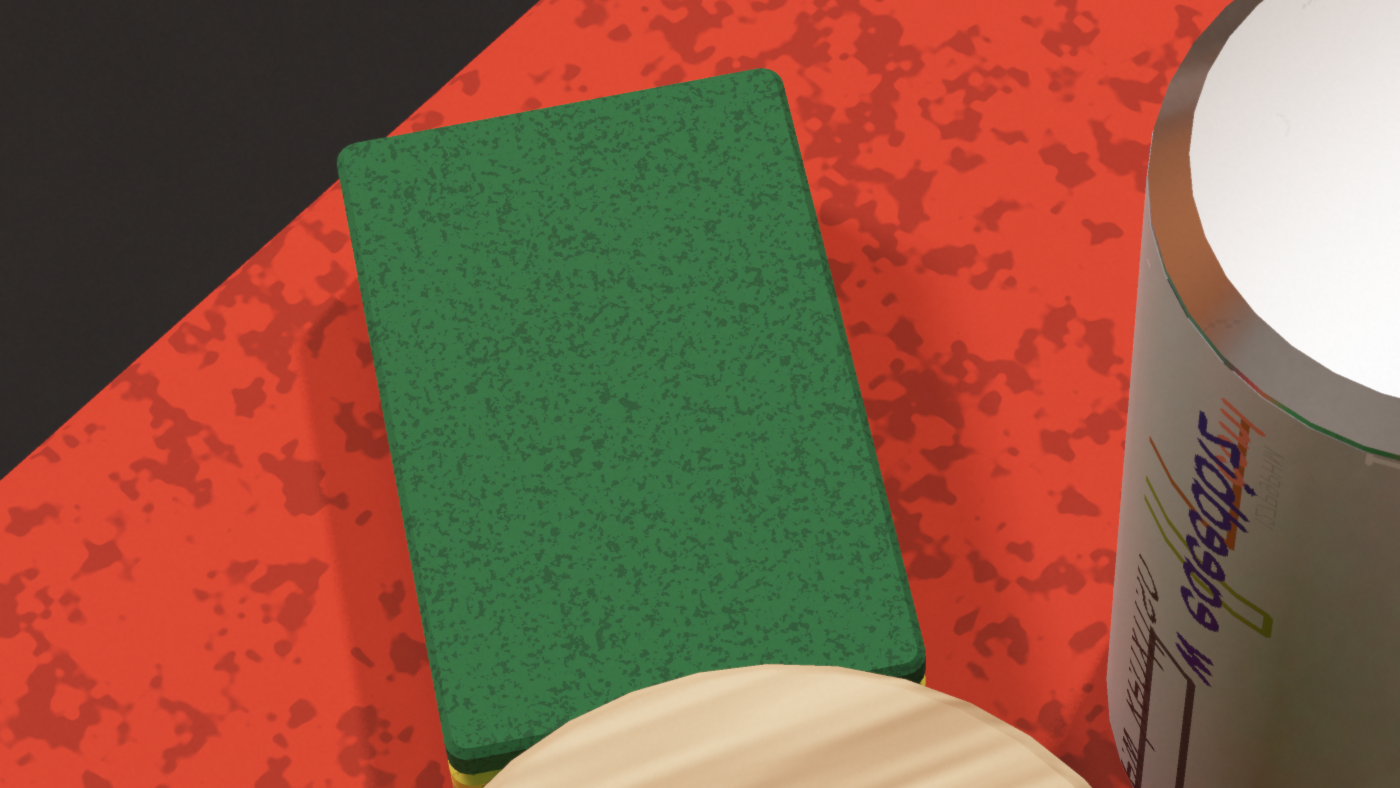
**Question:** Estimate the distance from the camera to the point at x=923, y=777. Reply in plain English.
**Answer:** Maybe 44.2 centimeters.

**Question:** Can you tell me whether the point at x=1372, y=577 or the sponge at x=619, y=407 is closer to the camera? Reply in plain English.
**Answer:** The closer one is the point at x=1372, y=577.

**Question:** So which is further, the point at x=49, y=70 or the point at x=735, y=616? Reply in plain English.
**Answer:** the point at x=49, y=70

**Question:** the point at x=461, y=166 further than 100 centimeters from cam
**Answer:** No

